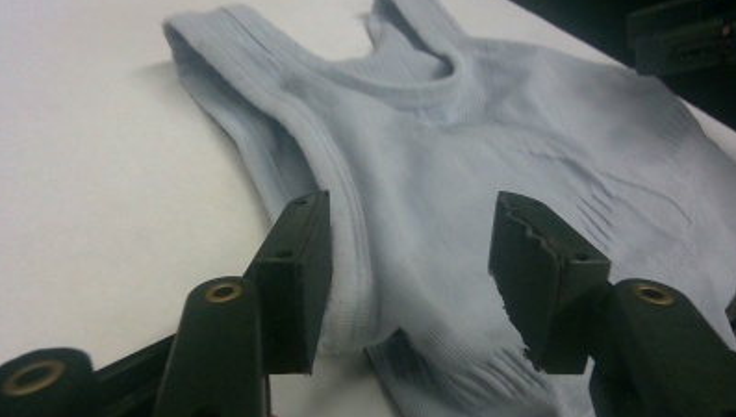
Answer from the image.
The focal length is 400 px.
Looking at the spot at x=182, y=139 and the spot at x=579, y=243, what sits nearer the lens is the spot at x=579, y=243.
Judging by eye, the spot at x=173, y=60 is 22.2 centimetres from the camera.
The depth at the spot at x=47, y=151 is 18.1 centimetres.
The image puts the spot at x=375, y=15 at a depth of 31.9 centimetres.
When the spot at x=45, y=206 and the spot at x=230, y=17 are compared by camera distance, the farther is the spot at x=230, y=17.
